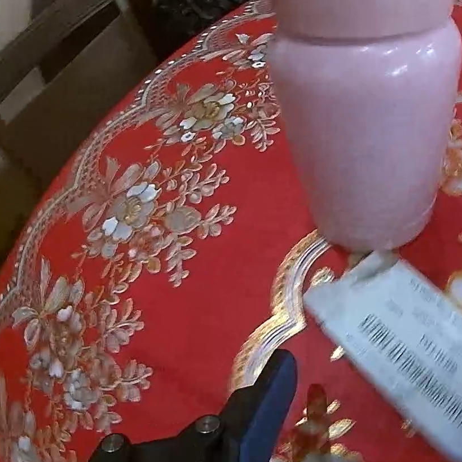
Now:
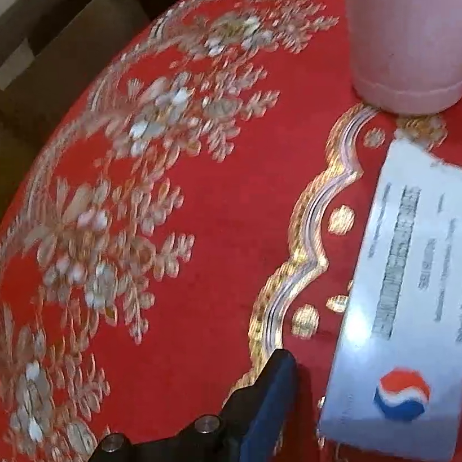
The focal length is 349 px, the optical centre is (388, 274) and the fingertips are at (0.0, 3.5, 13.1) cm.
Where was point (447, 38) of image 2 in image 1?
[400, 172]
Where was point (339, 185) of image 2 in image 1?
[281, 337]
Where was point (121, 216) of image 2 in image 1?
[92, 324]
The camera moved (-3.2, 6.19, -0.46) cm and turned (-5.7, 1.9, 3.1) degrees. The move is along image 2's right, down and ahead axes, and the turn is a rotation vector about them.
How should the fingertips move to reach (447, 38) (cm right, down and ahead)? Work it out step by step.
Same point in image 1: (400, 172)
Lens distortion: too large to triangulate
Estimated depth: about 13.6 cm
Right of the camera: about 2.8 cm
Down from the camera: about -11.2 cm
From the fingertips = (right, down, depth) - fingertips = (2.8, -11.2, 13.6) - (0.0, 3.5, 13.1) = (2.8, -14.7, 0.5) cm
Is that point where the fingertips would close? no
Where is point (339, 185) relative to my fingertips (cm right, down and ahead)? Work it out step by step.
Same point in image 1: (281, 337)
Lens distortion: small
Without the rotation = (281, 337) rotated by (5.7, -1.9, -3.1) degrees = (272, 308)
Shift in y = 308 - 185 = 123 px
Pixels from centre = 308 - 274 = 34 px
Depth = (focal length * move down - pixels from centre * move ahead) / shift = (349 * 6.19 - 34 * (-0.46)) / 123 = (2160.31 - (-15.64)) / 123 = 2175.95 / 123 = 17.7 cm
Right of the camera: about -2.6 cm
Down from the camera: about -4.7 cm
From the fingertips = (right, down, depth) - fingertips = (-2.6, -4.7, 17.7) - (0.0, 3.5, 13.1) = (-2.6, -8.2, 4.6) cm
Is that point where the fingertips would close? no
